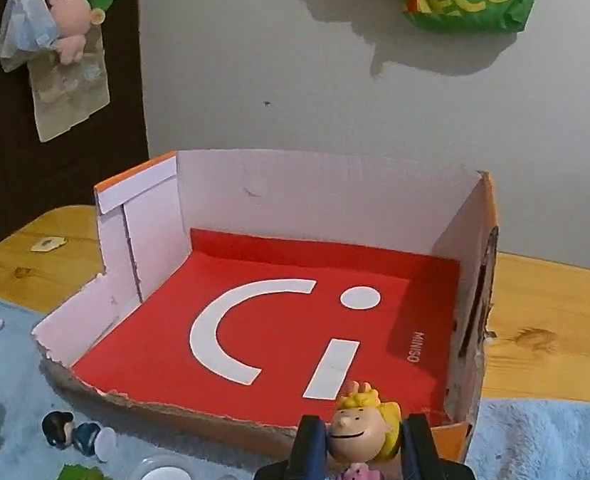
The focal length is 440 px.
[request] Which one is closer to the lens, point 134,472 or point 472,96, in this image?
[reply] point 134,472
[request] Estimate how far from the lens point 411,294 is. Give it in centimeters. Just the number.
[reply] 34.9
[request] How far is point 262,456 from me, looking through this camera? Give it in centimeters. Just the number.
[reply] 21.9
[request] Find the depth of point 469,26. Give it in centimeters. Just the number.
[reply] 97.8
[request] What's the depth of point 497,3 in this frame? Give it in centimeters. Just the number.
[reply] 88.8
